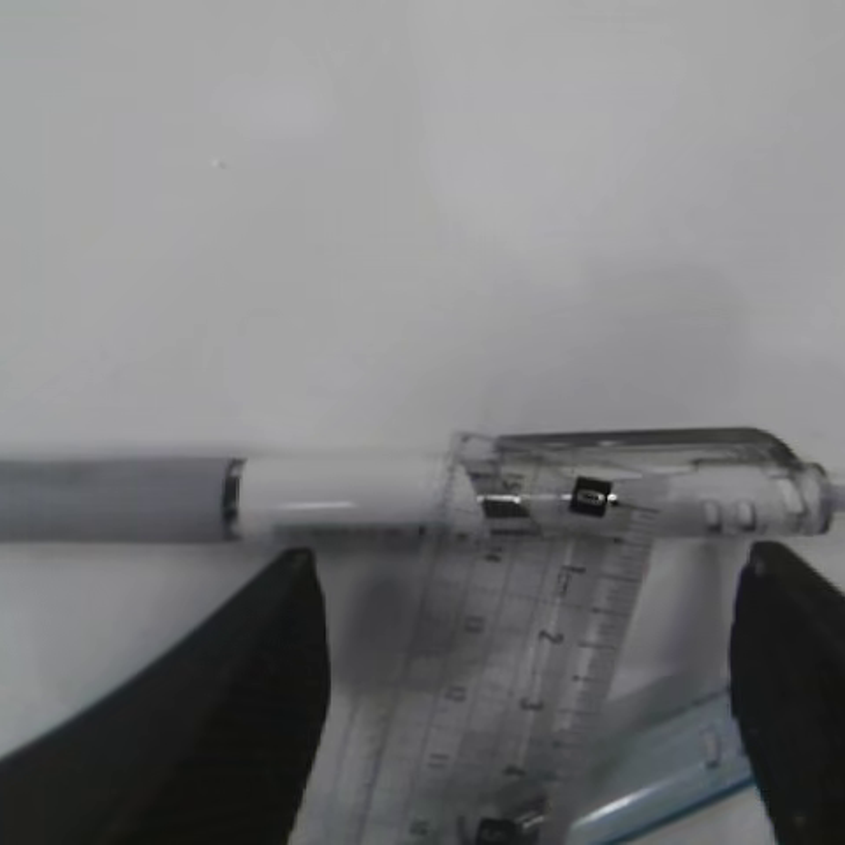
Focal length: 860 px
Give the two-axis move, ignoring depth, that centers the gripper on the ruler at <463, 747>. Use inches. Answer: 0.4 in to the left, then 0.9 in down.
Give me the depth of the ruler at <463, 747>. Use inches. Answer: 4.8 in.
